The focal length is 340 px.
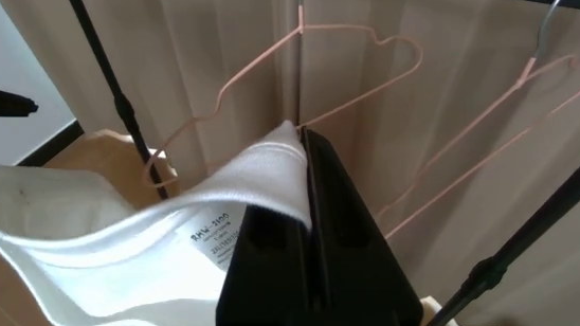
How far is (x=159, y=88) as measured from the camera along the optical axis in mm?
990

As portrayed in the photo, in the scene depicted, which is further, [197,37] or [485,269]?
[197,37]

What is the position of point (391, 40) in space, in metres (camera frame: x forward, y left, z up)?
(0.587, -0.171, 0.209)

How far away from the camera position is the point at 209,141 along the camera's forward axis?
110.0 cm

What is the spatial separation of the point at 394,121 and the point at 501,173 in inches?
9.07

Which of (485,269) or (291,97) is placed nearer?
(485,269)

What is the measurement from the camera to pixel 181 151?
1.233 metres

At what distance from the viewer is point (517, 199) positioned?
72.5 centimetres

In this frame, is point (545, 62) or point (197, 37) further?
point (197, 37)

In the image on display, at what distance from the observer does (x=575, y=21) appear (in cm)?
44.9

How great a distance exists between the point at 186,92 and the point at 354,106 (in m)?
0.483

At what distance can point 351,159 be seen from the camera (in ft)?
2.848

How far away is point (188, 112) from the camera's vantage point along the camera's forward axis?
1.016 meters

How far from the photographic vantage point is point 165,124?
114.2 cm

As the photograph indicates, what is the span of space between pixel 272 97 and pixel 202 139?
0.389 m

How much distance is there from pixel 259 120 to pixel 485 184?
0.538m

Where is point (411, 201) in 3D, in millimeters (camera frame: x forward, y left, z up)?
(891, -307, -98)

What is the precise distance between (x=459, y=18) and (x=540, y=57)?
12.4 centimetres

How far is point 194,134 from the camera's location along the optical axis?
1099mm

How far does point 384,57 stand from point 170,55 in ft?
1.758

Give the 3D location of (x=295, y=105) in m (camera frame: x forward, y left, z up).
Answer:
(0.800, -0.012, 0.135)
